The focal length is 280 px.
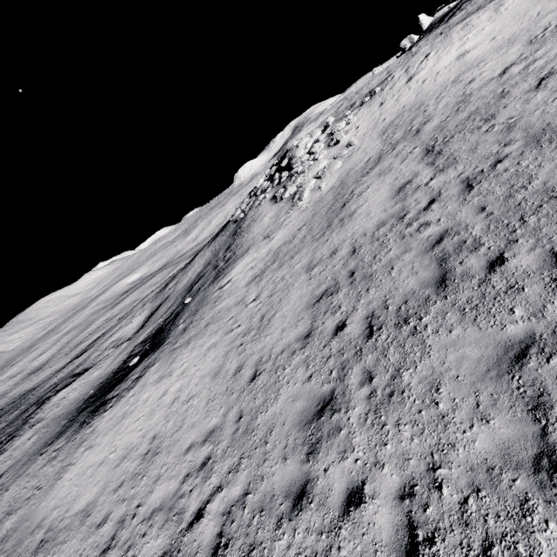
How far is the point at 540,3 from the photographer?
14664 mm

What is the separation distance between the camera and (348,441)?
5754mm

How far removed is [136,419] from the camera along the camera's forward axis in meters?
11.6

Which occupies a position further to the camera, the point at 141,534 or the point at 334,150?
the point at 334,150

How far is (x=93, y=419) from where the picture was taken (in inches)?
549

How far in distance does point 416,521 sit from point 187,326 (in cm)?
1362

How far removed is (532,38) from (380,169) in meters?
8.77

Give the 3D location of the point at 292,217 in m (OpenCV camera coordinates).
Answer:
(0.92, -3.93, 17.86)

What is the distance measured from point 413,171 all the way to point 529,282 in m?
7.68

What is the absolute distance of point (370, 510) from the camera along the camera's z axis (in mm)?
4707

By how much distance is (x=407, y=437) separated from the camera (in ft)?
16.8

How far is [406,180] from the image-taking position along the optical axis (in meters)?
11.7

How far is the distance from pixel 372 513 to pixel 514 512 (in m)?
2.02

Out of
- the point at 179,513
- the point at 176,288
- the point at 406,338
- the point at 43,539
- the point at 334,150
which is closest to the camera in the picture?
the point at 406,338

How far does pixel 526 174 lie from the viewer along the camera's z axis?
7801 mm

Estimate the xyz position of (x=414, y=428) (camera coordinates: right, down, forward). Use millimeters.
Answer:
(2518, 2775, 5148)

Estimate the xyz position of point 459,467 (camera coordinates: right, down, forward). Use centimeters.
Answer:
(284, 298, 439)

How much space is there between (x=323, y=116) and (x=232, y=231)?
79.4ft

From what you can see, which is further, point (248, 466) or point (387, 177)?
point (387, 177)

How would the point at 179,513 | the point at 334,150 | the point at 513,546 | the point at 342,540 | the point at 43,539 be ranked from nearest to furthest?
the point at 513,546 < the point at 342,540 < the point at 179,513 < the point at 43,539 < the point at 334,150

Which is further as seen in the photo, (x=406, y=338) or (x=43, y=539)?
(x=43, y=539)

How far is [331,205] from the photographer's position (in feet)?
49.2

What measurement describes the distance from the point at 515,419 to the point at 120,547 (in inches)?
385
